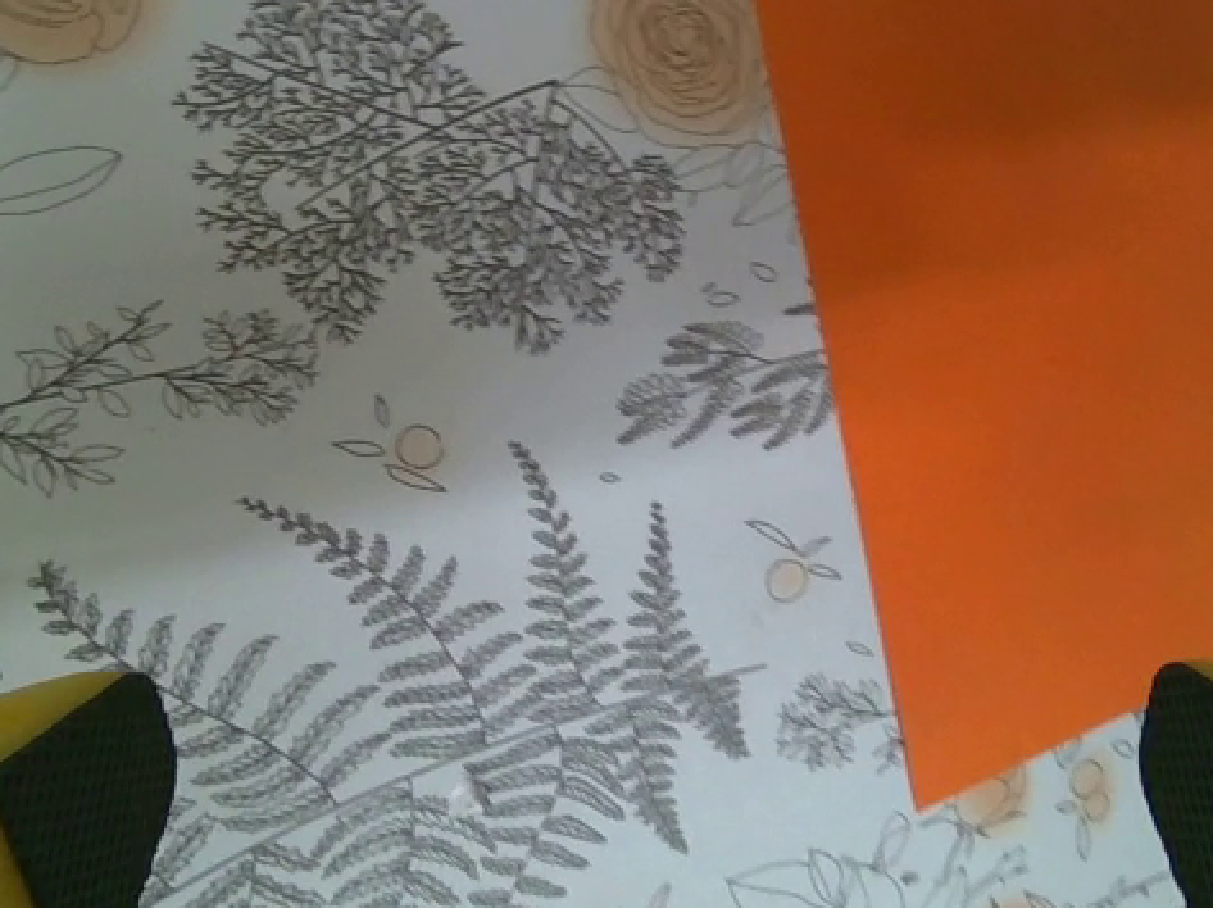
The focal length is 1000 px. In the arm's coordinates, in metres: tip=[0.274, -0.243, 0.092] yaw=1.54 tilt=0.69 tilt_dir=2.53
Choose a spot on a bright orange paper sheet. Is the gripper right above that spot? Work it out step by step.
Bright orange paper sheet: pixel (1078, 88)
Going straight down, the gripper lands at: (459, 603)
Gap right in the picture ≈ 0.141 m
Gap up in the picture ≈ 0.104 m
Picture right, in the arm's axes = (cos(yaw), sin(yaw)) = (cos(1.54), sin(1.54)) = (0.031, 1.000)
Picture up, in the arm's axes = (-sin(yaw), cos(yaw)) = (-1.000, 0.031)
Move = gap right × picture right + gap up × picture up = 0.141 × (0.031, 1.000) + 0.104 × (-1.000, 0.031) = (-0.100, 0.144) m
New position = tip + move = (0.274, -0.243) + (-0.100, 0.144) = (0.174, -0.099) m
Distance to move = √((-0.100)² + 0.144²) = 0.175 m
Lined up (within 0.02 m)? 0.175 ≥ 0.02, so no
